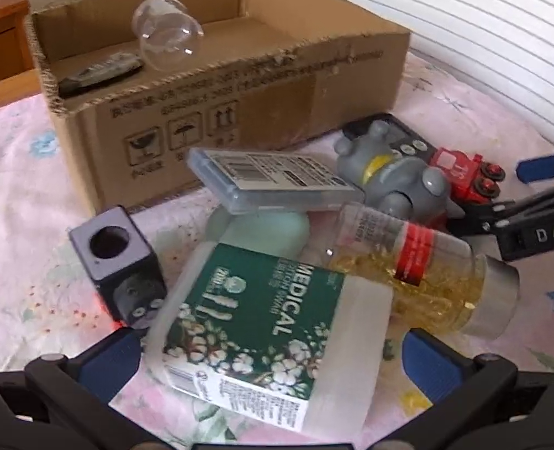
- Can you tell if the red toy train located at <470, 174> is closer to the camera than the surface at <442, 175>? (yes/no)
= No
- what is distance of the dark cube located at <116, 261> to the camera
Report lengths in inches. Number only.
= 5.9
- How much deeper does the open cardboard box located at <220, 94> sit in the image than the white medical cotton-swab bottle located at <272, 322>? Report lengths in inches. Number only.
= 2.8
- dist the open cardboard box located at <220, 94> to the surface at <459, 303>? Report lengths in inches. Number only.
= 6.4
